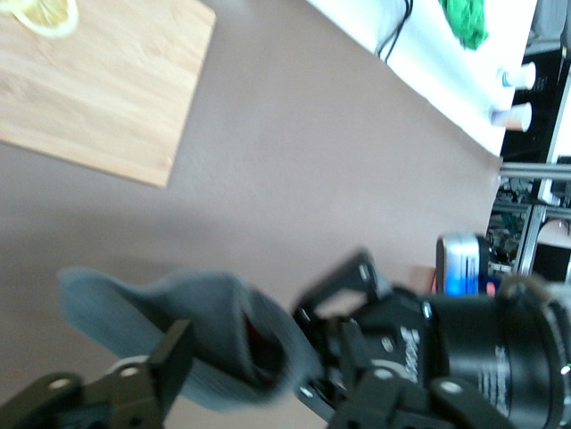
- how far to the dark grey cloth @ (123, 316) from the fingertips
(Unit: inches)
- 3.2 inches.
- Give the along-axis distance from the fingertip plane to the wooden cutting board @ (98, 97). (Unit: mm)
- 237 millimetres.
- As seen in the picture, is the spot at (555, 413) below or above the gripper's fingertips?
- Below.
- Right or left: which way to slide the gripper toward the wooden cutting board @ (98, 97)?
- Left.
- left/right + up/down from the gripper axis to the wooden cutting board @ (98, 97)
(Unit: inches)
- 8.0 inches to the left, 7.0 inches up.
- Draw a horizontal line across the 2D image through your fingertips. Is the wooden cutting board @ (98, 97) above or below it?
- Above.
